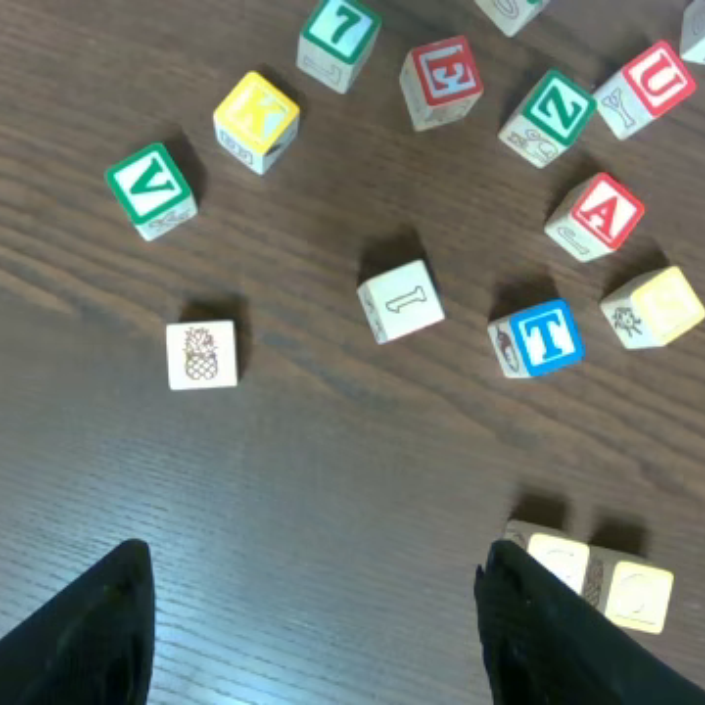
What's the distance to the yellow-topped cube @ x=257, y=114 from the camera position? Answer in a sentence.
Looking through the camera, the yellow-topped cube @ x=257, y=114 is about 0.296 m away.
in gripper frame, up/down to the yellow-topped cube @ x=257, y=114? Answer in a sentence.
Aligning the fingers with the yellow-topped cube @ x=257, y=114, as seen in the wrist camera, takes a vertical move of 0.042 m up.
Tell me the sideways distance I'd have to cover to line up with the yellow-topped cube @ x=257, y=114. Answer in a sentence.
The sideways correction needed to align the end effector with the yellow-topped cube @ x=257, y=114 is 0.025 m to the left.
